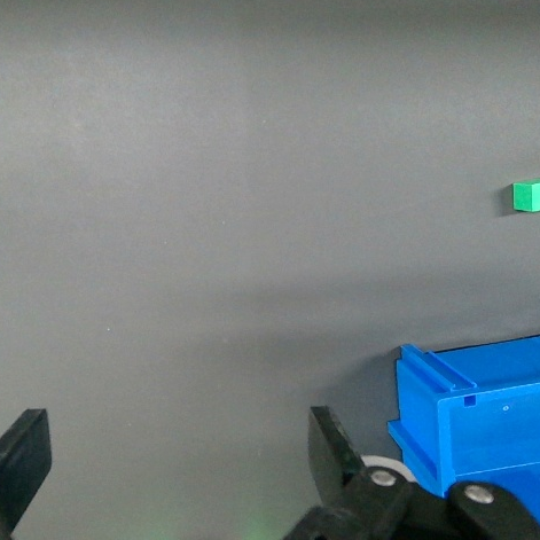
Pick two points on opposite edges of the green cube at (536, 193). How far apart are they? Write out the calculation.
Physical span ≈ 4.0 cm
Edges: (536, 179), (536, 211)
Span in pixels = 211 − 179 = 32 px
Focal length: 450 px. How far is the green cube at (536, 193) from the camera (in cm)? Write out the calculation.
Distance = focal length × physical span / span in pixels = 450 × 4.0 / 32 = 56.2 cm
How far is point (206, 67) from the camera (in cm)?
54.3
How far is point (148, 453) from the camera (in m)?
0.649
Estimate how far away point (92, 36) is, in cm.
53.3
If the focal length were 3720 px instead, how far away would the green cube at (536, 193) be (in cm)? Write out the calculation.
Distance = focal length × physical span / span in pixels = 3720 × 4.0 / 32 = 465.0 cm
